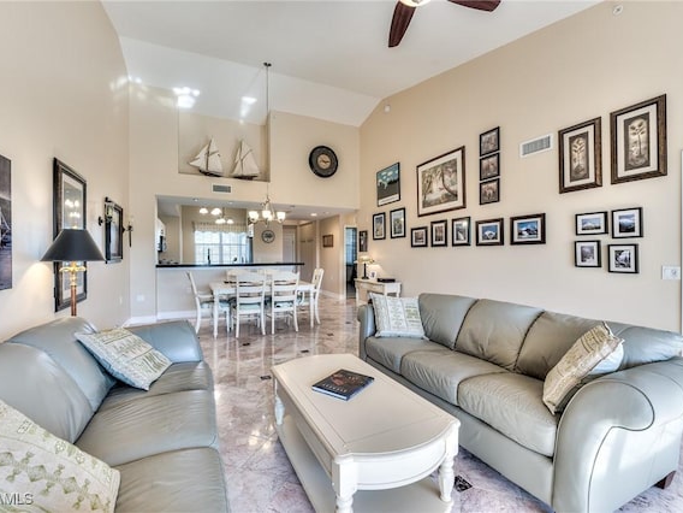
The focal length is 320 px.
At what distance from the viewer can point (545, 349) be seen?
6.60ft

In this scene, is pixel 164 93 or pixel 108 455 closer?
pixel 108 455

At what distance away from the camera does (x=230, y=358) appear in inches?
144

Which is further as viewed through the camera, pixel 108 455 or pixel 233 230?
pixel 233 230

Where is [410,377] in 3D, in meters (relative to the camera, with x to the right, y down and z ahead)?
(0.50, 0.87, 2.33)

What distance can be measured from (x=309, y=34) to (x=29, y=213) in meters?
3.88

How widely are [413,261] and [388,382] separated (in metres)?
4.08

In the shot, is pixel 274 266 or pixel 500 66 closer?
pixel 500 66

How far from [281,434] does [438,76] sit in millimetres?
5371

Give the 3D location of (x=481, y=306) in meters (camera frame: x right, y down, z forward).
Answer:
(1.14, 0.41, 2.64)

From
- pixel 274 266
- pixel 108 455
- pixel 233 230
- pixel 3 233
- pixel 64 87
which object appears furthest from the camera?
pixel 233 230

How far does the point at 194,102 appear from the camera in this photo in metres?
5.87

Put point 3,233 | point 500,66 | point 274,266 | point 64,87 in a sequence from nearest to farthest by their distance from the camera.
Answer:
point 3,233 → point 64,87 → point 500,66 → point 274,266

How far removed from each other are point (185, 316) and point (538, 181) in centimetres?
605

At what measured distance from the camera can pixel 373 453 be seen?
4.06 feet

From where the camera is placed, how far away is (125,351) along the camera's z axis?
1.85 meters

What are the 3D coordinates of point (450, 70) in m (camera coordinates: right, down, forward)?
(1.64, -2.82, 4.88)

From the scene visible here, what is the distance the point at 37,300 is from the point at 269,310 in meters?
2.98

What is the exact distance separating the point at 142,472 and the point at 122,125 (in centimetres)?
523

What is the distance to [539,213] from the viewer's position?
12.4ft

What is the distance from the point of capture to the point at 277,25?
4136 millimetres

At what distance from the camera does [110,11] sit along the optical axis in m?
3.85

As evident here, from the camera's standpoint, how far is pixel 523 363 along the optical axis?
6.88ft
